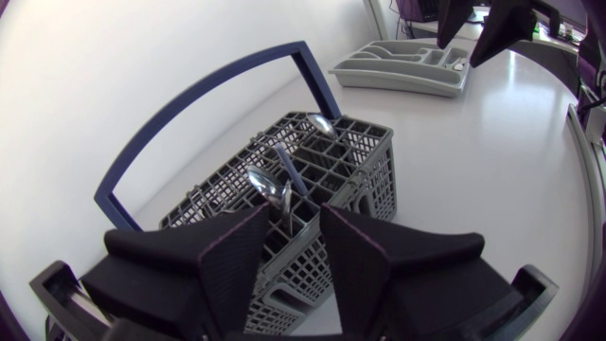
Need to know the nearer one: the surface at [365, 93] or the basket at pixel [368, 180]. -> the basket at pixel [368, 180]
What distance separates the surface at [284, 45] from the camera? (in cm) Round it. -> 16cm
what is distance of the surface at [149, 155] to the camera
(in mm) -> 519mm
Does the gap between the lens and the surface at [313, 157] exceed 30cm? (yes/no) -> no
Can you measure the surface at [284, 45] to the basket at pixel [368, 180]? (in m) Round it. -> 0.13m
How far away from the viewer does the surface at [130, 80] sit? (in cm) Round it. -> 44cm
